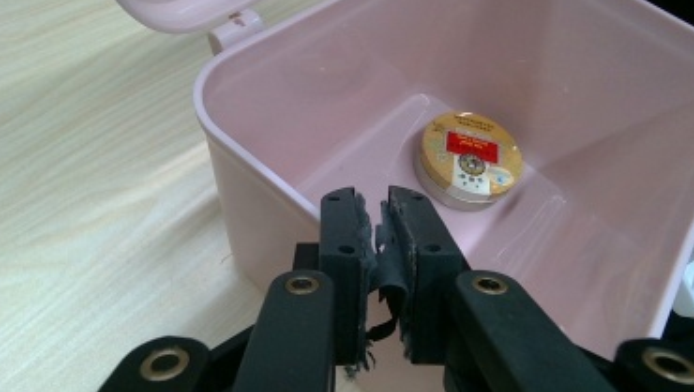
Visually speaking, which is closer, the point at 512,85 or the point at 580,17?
the point at 580,17

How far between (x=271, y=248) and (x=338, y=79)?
103 mm

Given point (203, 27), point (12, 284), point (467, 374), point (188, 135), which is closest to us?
point (467, 374)

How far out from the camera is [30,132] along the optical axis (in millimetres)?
254

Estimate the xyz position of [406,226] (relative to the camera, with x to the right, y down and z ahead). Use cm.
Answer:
(1.3, 0.7, 9.0)

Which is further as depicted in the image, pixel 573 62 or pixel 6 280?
pixel 573 62

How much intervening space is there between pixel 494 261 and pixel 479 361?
215 mm

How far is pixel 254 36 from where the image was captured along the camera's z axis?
0.145 meters

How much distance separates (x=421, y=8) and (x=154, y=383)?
9.55 inches

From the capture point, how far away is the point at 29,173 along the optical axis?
0.239 metres

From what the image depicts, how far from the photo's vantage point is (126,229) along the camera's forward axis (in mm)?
233

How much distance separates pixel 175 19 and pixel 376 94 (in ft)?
0.494

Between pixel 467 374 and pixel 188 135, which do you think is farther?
pixel 188 135

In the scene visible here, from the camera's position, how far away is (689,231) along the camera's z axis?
13.1 centimetres

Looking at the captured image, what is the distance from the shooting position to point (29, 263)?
8.39 inches

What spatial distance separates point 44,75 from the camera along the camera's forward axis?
10.98 inches

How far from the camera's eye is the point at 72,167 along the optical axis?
0.246 m

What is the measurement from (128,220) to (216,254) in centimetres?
5.6

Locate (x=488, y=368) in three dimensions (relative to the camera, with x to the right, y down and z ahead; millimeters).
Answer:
(20, 25, 58)

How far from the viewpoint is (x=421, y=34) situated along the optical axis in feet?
0.865

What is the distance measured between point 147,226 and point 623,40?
0.940 feet

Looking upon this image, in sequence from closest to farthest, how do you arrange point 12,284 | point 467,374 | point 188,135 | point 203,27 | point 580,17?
point 467,374, point 203,27, point 12,284, point 580,17, point 188,135

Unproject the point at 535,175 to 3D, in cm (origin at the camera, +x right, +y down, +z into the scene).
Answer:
(13.9, -1.5, 30.4)
